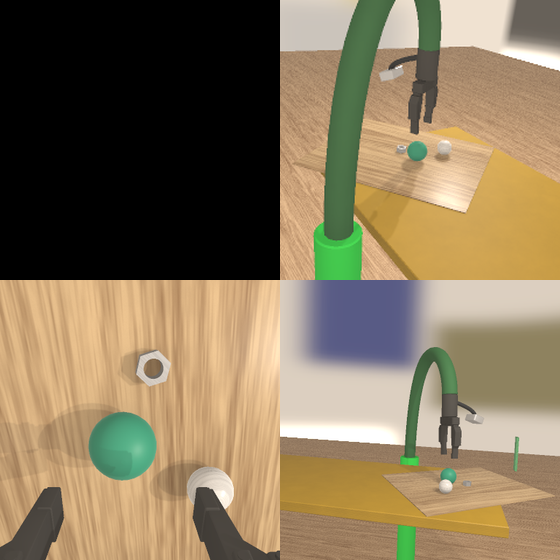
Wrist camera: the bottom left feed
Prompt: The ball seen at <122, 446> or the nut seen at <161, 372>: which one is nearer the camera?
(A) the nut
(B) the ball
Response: B

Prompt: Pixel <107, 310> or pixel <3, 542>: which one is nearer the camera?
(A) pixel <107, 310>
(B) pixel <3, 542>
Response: A

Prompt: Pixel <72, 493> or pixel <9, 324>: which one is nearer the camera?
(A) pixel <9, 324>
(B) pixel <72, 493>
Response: A

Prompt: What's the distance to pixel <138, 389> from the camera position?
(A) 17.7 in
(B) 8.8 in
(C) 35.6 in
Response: B

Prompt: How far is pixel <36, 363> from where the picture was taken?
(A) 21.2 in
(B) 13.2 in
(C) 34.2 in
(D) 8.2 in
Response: D

